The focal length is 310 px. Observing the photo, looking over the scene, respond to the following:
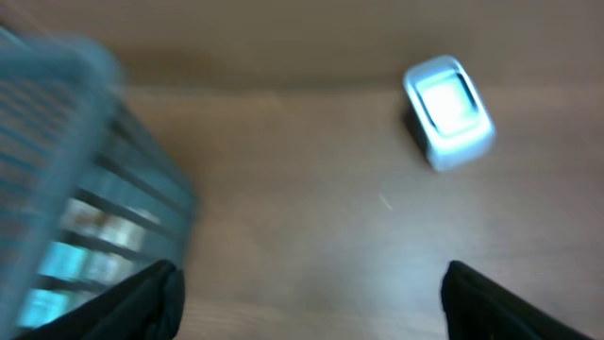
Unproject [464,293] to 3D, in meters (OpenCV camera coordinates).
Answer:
(0.041, 0.031, 0.078)

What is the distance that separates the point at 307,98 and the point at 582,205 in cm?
44.2

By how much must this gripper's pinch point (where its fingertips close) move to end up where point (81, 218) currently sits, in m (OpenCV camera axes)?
(-0.192, 0.008, 0.169)

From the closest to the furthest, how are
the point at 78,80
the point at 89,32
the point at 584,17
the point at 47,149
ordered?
the point at 78,80
the point at 584,17
the point at 47,149
the point at 89,32

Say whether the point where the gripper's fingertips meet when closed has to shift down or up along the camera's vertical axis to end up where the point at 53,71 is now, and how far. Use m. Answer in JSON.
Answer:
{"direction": "up", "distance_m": 0.135}

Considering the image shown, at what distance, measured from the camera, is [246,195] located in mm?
499

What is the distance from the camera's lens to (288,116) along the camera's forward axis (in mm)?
551

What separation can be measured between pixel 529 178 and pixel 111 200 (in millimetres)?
542

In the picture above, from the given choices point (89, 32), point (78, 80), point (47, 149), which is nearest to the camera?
point (78, 80)

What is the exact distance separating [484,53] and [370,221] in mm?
316

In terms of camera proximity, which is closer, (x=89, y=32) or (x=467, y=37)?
(x=467, y=37)

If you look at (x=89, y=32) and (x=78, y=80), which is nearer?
(x=78, y=80)

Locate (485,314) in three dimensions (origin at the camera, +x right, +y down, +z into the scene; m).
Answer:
(0.042, 0.033, 0.069)

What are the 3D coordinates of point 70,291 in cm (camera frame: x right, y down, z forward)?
(-20.3, 10.5, 26.4)

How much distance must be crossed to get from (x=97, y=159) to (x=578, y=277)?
1.858 ft

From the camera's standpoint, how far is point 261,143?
53.7 cm

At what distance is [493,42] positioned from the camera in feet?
1.491

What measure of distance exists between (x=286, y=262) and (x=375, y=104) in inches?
11.93

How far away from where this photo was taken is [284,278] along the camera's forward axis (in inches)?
17.27

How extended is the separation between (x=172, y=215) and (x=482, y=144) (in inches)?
18.09

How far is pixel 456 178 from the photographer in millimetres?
460

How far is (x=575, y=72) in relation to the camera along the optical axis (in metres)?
0.487

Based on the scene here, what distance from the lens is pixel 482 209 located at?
1.430ft

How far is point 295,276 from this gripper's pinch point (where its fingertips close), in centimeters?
36.2

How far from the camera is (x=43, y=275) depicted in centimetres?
22.0

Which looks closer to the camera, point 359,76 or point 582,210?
point 582,210

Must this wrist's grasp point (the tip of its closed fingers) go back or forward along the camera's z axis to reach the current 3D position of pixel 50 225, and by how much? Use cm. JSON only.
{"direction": "forward", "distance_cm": 12.7}
